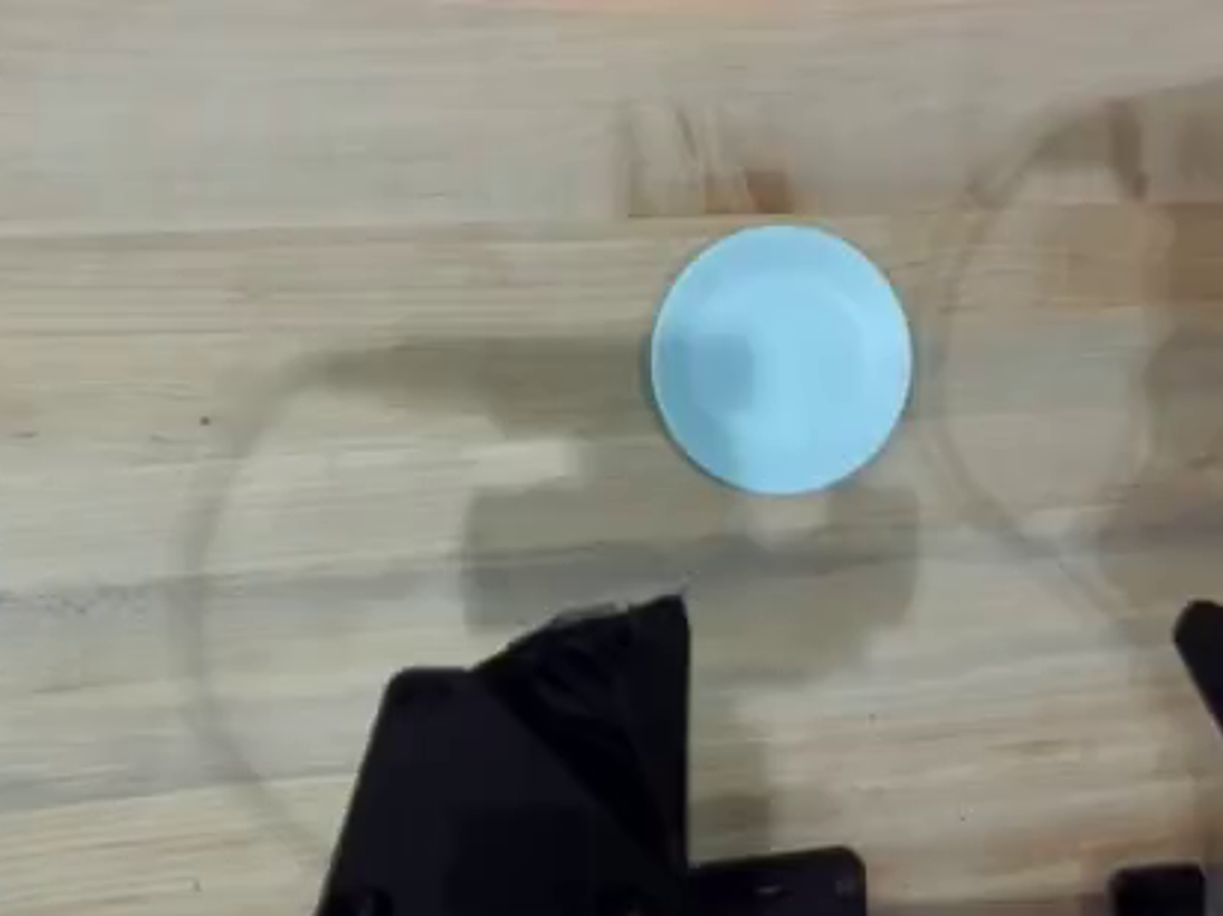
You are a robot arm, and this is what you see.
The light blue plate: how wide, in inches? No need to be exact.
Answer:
4 inches
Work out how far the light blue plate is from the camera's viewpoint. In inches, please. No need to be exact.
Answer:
18 inches
